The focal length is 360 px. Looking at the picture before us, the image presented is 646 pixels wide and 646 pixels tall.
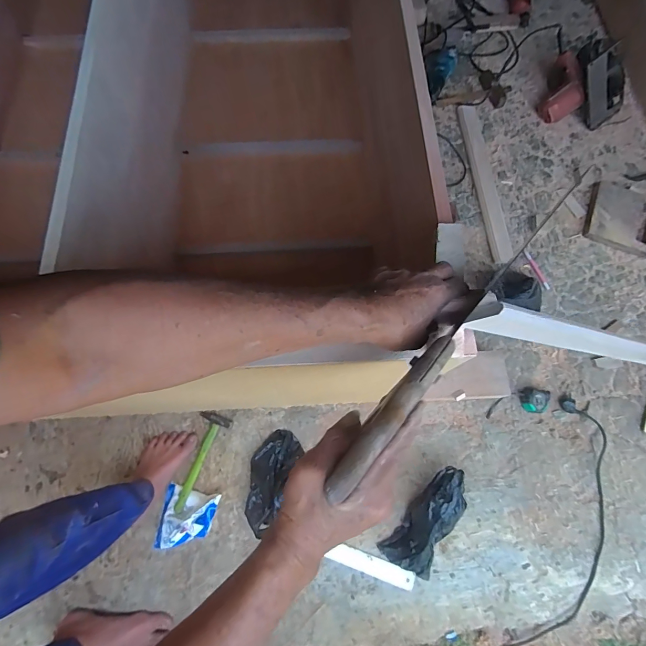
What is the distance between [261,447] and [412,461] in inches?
15.43

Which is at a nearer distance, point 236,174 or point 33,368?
point 33,368

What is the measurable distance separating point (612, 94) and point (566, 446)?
118.6 cm

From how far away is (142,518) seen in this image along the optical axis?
35.07 inches

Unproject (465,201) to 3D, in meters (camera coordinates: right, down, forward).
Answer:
(0.473, -0.403, 1.210)

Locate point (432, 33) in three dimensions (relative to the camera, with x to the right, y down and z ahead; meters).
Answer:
(0.437, -1.154, 1.457)

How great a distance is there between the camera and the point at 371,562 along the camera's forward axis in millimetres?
876

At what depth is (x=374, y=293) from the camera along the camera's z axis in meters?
0.350

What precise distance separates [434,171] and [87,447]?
105.0 centimetres

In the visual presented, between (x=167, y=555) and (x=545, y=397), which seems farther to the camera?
(x=545, y=397)

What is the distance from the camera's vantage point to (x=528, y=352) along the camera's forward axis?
1061mm

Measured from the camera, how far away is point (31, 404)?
7.74 inches

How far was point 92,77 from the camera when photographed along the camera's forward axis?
2.387 feet

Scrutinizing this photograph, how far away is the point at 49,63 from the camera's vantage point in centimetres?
126.3

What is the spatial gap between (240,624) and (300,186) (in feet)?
3.400

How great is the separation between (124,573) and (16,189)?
1.163 metres

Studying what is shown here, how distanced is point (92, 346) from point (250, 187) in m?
0.993

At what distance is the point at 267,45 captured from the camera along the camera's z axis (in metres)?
1.350

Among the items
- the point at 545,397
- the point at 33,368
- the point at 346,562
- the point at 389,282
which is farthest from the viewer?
the point at 545,397

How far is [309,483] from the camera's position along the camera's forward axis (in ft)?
0.918

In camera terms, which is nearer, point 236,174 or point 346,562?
point 346,562

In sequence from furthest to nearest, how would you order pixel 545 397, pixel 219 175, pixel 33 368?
pixel 219 175 > pixel 545 397 > pixel 33 368

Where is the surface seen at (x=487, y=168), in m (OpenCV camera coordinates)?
(0.568, -0.532, 1.259)
